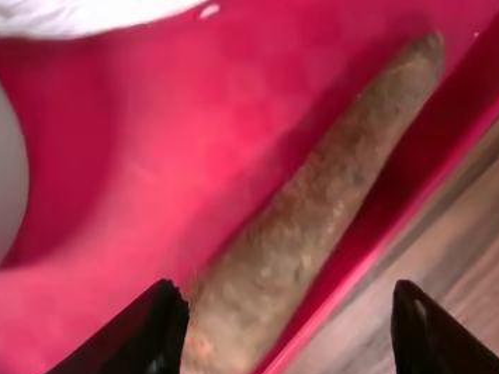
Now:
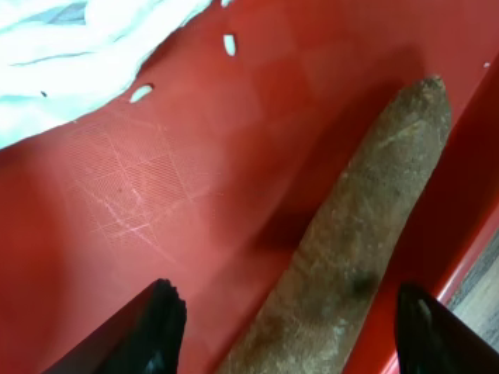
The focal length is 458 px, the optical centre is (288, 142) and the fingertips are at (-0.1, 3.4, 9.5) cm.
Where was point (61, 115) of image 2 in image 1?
[149, 14]
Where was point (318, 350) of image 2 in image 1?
[319, 223]
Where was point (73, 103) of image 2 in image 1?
[160, 5]
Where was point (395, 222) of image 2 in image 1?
[393, 133]
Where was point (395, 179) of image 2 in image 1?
[398, 100]
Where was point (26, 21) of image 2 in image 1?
out of view
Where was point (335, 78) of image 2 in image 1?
[360, 24]
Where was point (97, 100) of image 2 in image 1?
[179, 6]
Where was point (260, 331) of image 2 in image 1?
[274, 206]
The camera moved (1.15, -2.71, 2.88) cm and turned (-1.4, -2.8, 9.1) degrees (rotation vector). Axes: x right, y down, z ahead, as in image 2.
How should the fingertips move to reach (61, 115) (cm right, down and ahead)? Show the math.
Match in image 1: (149, 14)
Lens distortion: small
Without the rotation = (149, 14) rotated by (1.4, 2.8, -9.1) degrees = (153, 26)
Disparity in x = 153 - 61 = 92 px
Pixels from centre = 153 - 288 = -135 px
Depth = (focal length × move right - pixels from centre × move ahead) / disparity = (458 × 1.15 - (-135) × 2.88) / 92 = (526.7 - (-388.8)) / 92 = 915.5 / 92 = 10.0 cm
Right of the camera = (x - centre x) × depth / focal length = (61 - 288) × 10.0 / 458 = -5.0 cm
Down from the camera = (y - centre y) × depth / focal length = (115 - 142) × 10.0 / 458 = -0.6 cm
From the fingertips = (right, down, depth) - fingertips = (-5.0, -0.6, 10.0) - (-0.1, 3.4, 9.5) = (-4.9, -4.0, 0.5) cm
Would the fingertips close on that exact spot? no
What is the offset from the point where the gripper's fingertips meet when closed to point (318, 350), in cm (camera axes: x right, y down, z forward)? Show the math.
Match in image 1: (319, 223)
Lens distortion: small
Without the rotation = (319, 223) rotated by (1.4, 2.8, -9.1) degrees = (353, 204)
Disparity in y = 204 - 350 = -146 px
Pixels from centre = 204 - 142 = 62 px
Depth = (focal length × move down - pixels from centre × move ahead) / disparity = (458 × (-2.71) - 62 × 2.88) / (-146) = (-1241.18 - 178.56) / (-146) = -1419.74 / (-146) = 9.7 cm
Right of the camera = (x - centre x) × depth / focal length = (318 - 288) × 9.7 / 458 = 0.6 cm
Down from the camera = (y - centre y) × depth / focal length = (350 - 142) × 9.7 / 458 = 4.4 cm
From the fingertips = (right, down, depth) - fingertips = (0.6, 4.4, 9.7) - (-0.1, 3.4, 9.5) = (0.7, 1.0, 0.2) cm
Would the fingertips close on that exact spot? maybe
